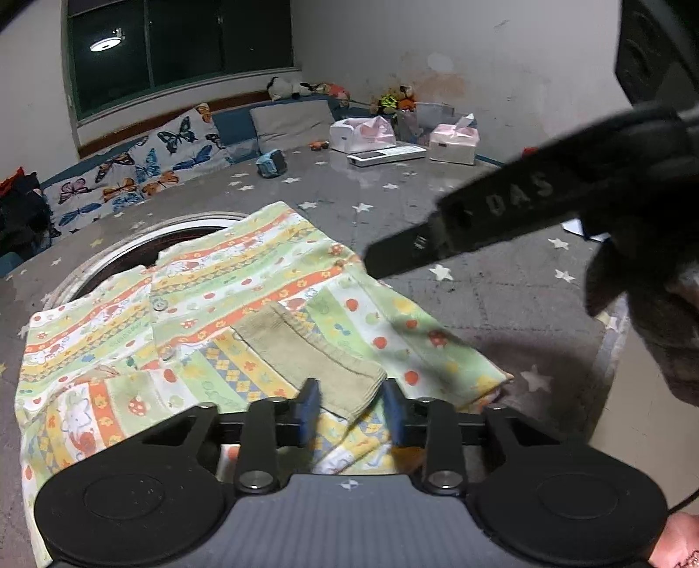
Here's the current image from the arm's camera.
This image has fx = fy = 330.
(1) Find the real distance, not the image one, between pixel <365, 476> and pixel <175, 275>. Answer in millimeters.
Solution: It comes to 283 mm.
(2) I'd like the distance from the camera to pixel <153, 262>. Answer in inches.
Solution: Close to 12.4 in.
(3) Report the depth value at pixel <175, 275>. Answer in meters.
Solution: I'd estimate 0.278 m.
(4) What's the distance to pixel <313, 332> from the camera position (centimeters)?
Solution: That's 20.3 cm.
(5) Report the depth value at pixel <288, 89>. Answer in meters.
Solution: 1.946 m.
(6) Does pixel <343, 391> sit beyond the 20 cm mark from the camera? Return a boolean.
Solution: false
